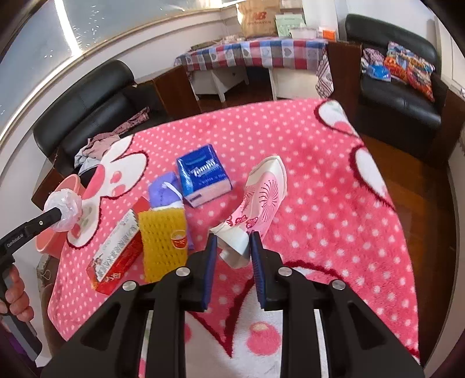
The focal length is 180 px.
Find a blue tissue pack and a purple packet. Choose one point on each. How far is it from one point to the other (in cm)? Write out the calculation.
Blue tissue pack: pixel (203, 174), depth ≈ 20.0 cm
Purple packet: pixel (163, 192), depth ≈ 19.1 cm
Offset across the image ≈ 5.0 cm
Depth offset = 20.0 − 19.1 = 0.9 cm
Distance = √(offset across the image² + depth offset²) = √(5.0² + 0.9²) = 5.1 cm
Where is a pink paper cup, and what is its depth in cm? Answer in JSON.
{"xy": [259, 203], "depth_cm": 12.7}
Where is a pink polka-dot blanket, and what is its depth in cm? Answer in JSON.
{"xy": [320, 174], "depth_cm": 19.2}
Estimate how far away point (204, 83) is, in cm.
141.3
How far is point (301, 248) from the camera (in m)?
0.15
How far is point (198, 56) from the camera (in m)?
1.13
